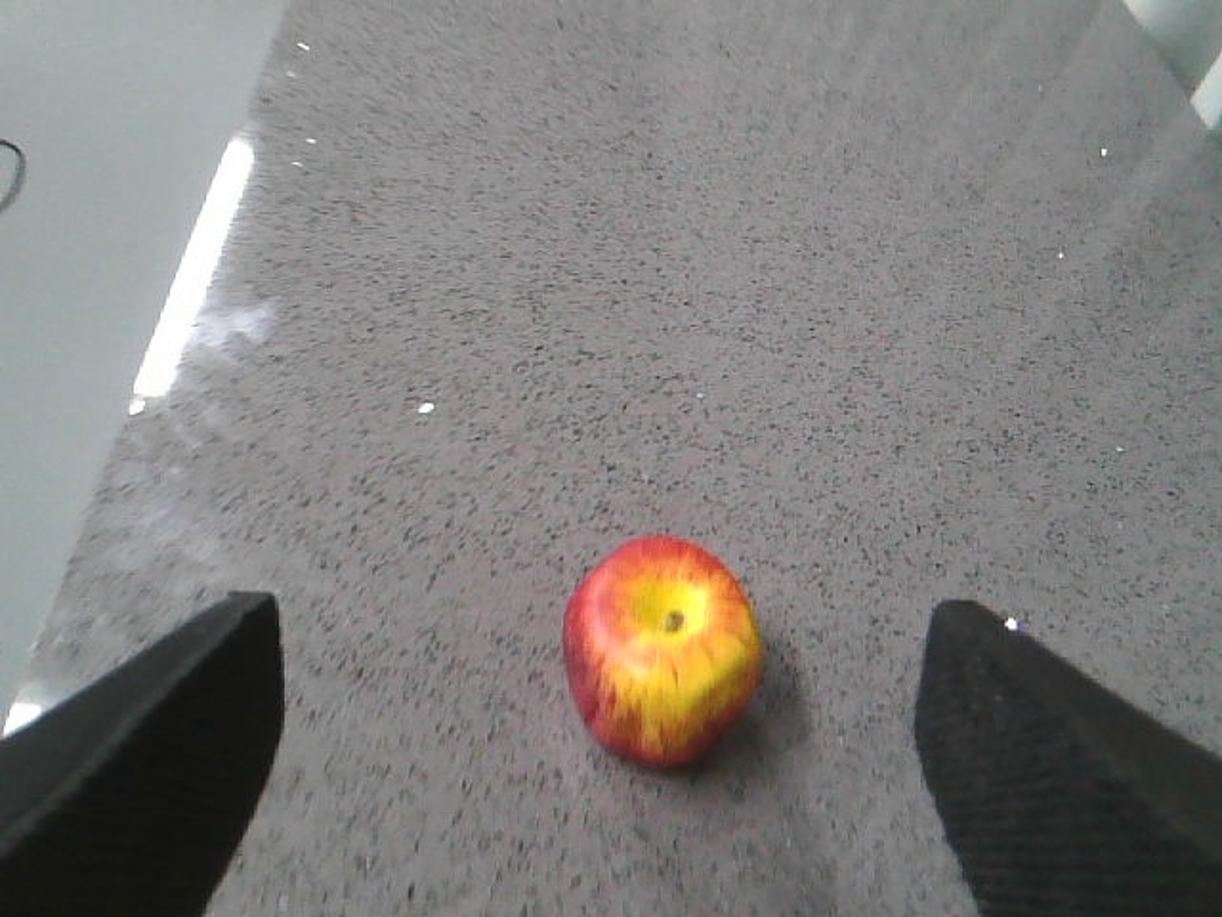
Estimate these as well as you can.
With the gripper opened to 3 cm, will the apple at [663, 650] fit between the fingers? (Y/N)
N
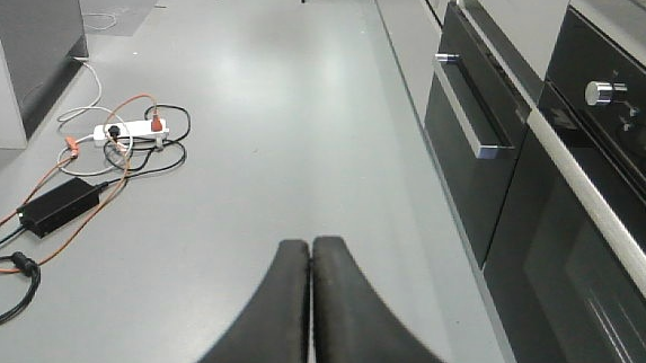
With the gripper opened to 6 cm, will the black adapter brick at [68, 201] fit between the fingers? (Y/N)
N
